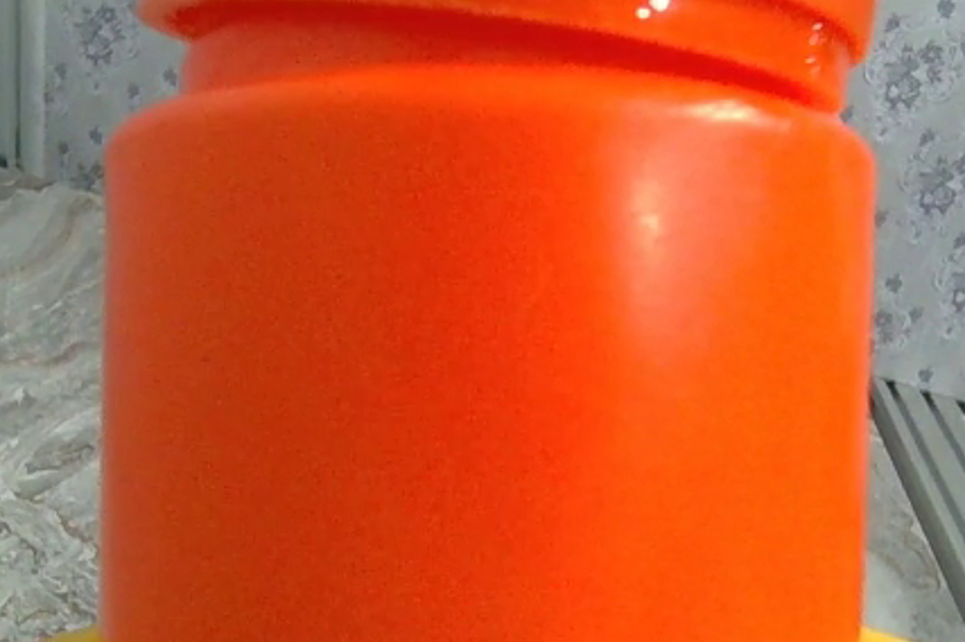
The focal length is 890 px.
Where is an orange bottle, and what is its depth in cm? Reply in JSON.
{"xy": [493, 215], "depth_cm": 4.7}
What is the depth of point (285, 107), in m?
0.049
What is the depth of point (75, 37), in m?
0.679
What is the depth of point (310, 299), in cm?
4.9
